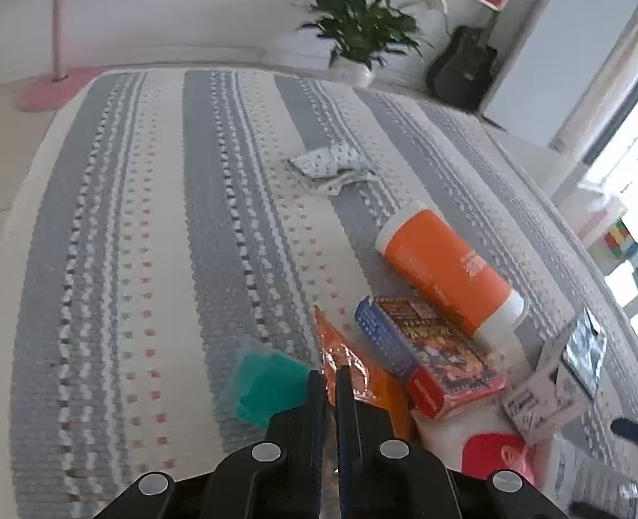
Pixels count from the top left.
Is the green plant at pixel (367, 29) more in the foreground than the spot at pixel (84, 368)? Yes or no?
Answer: no
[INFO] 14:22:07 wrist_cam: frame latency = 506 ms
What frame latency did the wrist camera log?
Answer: 506 ms
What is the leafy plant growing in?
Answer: A white pot
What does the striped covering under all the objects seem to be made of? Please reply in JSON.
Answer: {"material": "woven fabric"}
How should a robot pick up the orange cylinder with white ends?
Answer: Grip it gently around its sides and keep it steady so it doesn't roll away.
